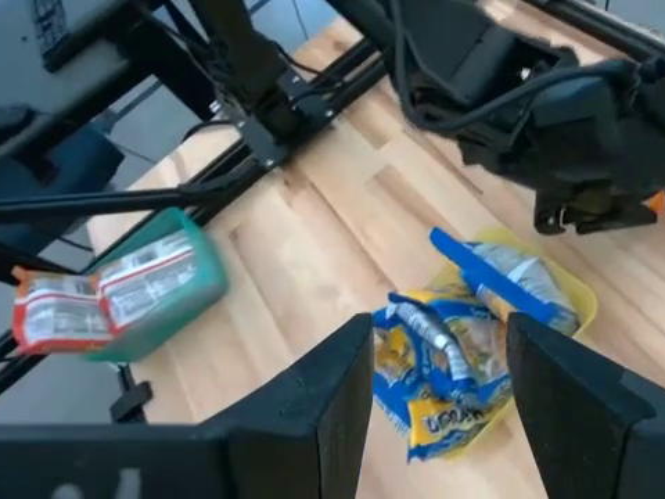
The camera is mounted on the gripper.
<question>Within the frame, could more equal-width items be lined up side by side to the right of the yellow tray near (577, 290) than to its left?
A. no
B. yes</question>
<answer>A. no</answer>
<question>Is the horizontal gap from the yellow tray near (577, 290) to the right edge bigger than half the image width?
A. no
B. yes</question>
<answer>A. no</answer>
